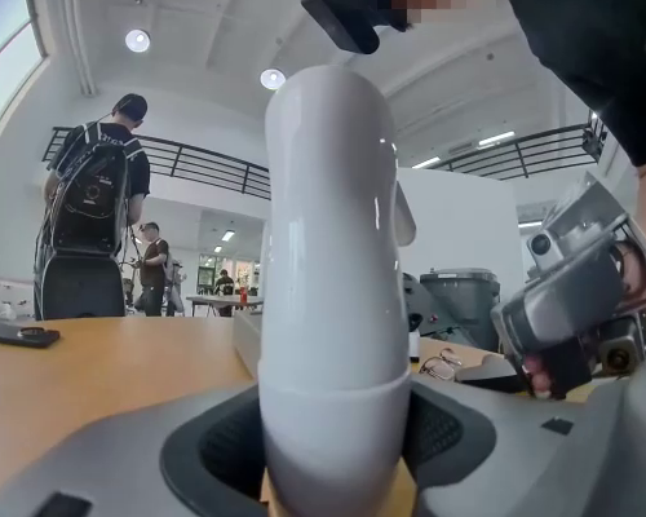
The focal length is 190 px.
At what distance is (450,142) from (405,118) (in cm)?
239.1

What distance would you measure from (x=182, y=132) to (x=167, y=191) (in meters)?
1.899

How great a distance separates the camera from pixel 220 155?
15.762ft

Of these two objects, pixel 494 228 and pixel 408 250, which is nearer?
pixel 494 228

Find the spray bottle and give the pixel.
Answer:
(331, 337)

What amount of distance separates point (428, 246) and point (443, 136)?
23.175 ft

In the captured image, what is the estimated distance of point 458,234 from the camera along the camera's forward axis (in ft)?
8.313

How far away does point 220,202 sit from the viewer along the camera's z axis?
4692 mm

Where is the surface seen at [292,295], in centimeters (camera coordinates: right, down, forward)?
(-2.4, 2.8, 14.7)

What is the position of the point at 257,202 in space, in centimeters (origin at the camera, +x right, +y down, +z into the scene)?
(-183.0, -160.0, 529.2)

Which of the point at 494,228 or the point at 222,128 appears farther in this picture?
the point at 222,128

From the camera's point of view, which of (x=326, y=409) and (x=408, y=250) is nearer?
(x=326, y=409)

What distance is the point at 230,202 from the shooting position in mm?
4852

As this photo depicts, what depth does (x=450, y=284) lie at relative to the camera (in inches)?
61.68

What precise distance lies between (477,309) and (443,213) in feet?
5.997

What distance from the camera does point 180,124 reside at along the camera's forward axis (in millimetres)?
4187

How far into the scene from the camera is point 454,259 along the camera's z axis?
8.319 ft

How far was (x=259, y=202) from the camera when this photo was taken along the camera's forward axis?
17.441 feet
